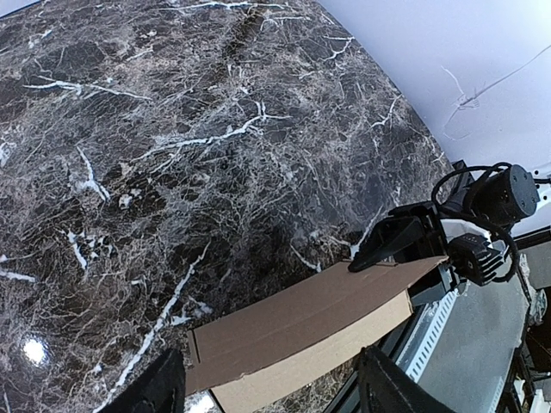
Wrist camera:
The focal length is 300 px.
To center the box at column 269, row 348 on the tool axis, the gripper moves 0.1 in left and 3.0 in down.
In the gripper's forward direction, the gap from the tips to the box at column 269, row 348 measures 2.7 in.
